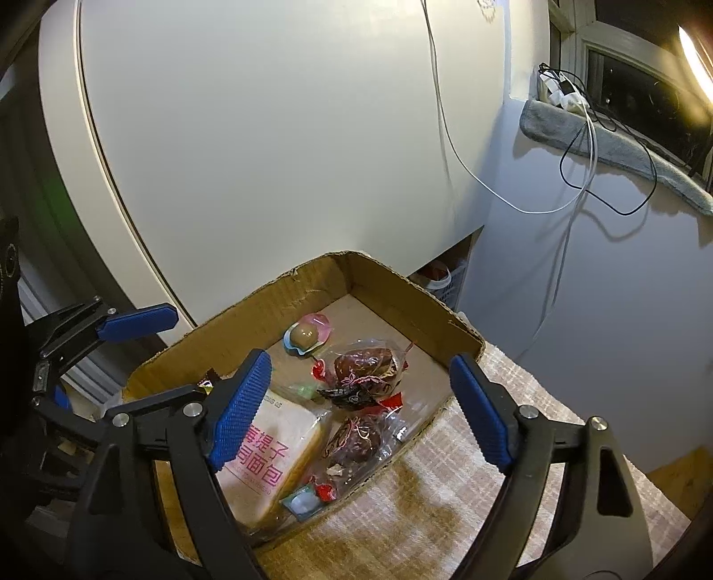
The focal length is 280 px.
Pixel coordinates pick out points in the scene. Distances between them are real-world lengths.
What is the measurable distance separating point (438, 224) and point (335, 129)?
286mm

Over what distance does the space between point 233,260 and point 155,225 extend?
94 millimetres

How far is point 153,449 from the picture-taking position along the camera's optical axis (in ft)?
0.17

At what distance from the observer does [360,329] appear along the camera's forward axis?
10.49 inches

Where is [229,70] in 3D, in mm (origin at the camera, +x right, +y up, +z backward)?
(-107, 178, -160)

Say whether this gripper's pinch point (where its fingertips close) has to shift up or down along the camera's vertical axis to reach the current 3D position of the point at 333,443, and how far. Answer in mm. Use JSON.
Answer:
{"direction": "down", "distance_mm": 69}

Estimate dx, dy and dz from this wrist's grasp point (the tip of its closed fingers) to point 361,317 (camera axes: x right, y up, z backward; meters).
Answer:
(0.003, 0.001, -0.147)

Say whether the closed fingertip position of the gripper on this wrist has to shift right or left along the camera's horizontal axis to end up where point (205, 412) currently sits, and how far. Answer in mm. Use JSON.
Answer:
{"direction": "left", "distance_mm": 48}

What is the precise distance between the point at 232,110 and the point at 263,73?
0.04m

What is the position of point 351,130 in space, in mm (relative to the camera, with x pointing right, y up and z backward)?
(-7, 168, -272)

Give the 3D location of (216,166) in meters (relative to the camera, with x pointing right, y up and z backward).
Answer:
(-0.126, 0.103, -0.206)

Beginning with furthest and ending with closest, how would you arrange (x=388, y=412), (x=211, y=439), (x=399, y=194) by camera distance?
(x=399, y=194) > (x=388, y=412) > (x=211, y=439)

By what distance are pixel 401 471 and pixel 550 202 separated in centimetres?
54.7

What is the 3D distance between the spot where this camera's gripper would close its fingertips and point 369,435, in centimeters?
6.9

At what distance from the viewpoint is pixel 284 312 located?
0.26m

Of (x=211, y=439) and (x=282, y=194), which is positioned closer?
(x=211, y=439)

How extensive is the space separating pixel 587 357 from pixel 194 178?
809 mm

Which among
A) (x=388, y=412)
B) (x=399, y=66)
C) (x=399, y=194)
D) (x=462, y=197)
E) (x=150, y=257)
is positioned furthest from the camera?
(x=462, y=197)

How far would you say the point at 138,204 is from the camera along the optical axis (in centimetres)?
17.2

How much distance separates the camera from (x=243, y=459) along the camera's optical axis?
144mm

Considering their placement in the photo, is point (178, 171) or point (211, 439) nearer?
point (211, 439)

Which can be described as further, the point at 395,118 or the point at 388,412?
the point at 395,118

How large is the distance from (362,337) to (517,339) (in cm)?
62.4

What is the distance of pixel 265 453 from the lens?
14.3 centimetres

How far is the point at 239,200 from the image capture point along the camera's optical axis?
23.9cm

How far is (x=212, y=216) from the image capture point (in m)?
0.23

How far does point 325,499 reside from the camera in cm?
12.3
